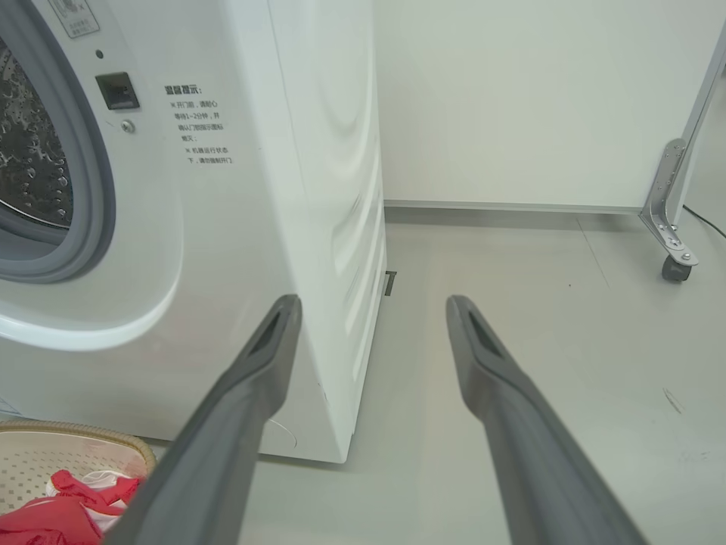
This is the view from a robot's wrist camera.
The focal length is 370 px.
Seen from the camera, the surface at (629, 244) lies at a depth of 86.7 cm.
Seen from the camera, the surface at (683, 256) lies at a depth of 72.4 cm.
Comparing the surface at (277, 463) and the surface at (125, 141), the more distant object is the surface at (277, 463).
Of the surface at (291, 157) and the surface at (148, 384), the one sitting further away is the surface at (148, 384).
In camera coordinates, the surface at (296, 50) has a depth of 27.2 cm.
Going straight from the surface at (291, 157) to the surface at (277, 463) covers 43.5 cm.
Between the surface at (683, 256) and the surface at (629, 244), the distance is 14.7 cm.
